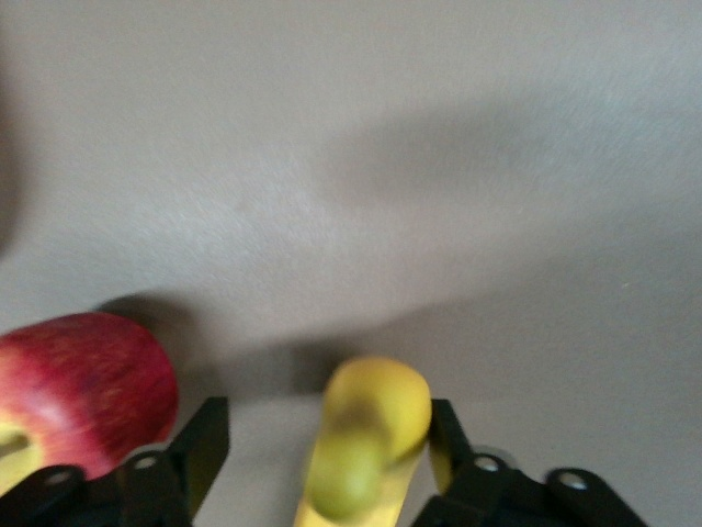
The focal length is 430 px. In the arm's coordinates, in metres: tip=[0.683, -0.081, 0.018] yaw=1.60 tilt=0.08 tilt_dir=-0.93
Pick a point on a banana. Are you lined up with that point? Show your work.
Banana: pixel (362, 439)
Going straight down, the gripper lands at: (327, 429)
Gap right in the image ≈ 0.015 m
Gap up in the image ≈ 0.015 m, after correcting for the viewing angle (in raw pixels, the point is below the landing spot)
Image right, in the arm's axes = (cos(yaw), sin(yaw)) = (cos(1.60), sin(1.60)) = (-0.029, 1.000)
Image up, in the arm's axes = (-sin(yaw), cos(yaw)) = (-1.000, -0.029)
Move = gap right * image right + gap up * image up = 0.015 * (-0.029, 1.000) + 0.015 * (-1.000, -0.029) = (-0.015, 0.015) m
New position = tip + move = (0.683, -0.081) + (-0.015, 0.015) = (0.668, -0.066) m
Length of the move = sqrt((-0.015)^2 + 0.015^2) = 0.021 m
Lined up (within 0.02 m)? 0.021 >= 0.02, so no
